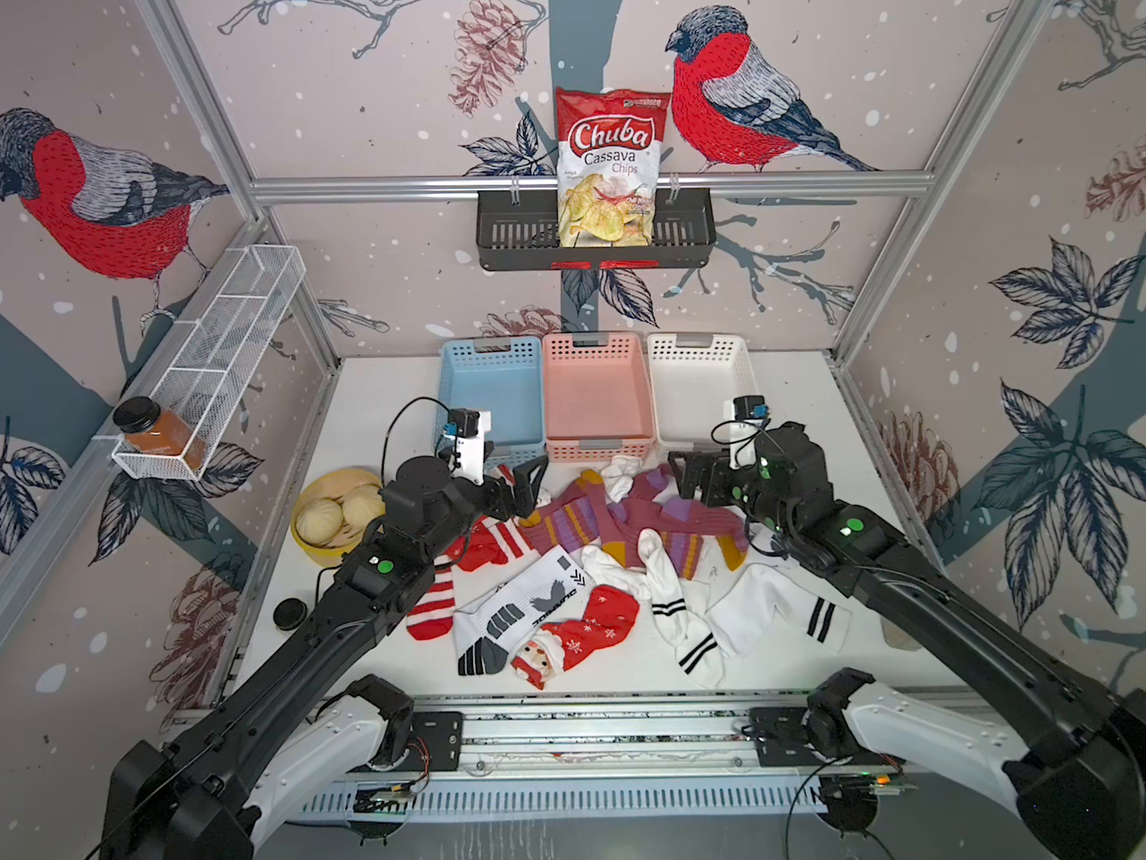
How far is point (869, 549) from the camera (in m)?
0.52
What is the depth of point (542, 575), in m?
0.89
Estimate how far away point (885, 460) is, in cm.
109.9
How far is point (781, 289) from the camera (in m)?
1.17
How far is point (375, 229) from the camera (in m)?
1.05
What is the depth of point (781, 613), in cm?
84.2
